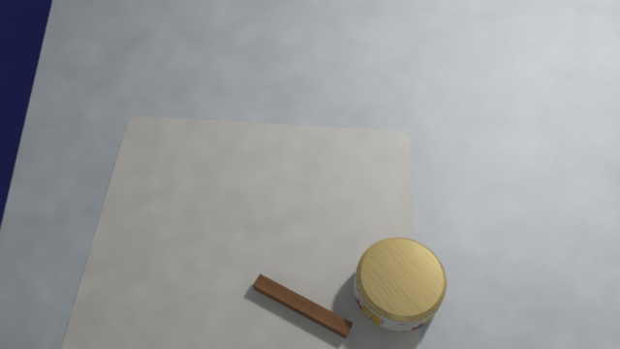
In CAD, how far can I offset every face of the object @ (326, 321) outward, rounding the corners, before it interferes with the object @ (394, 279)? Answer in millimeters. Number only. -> 16
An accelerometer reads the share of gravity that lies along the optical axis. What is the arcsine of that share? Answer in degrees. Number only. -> 56
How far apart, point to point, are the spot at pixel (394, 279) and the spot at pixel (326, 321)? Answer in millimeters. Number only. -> 74
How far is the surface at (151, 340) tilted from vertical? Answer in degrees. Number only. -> 90
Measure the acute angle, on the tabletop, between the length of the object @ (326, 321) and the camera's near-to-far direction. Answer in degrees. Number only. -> 63
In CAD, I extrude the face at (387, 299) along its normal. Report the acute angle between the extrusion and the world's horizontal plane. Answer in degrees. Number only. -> 90
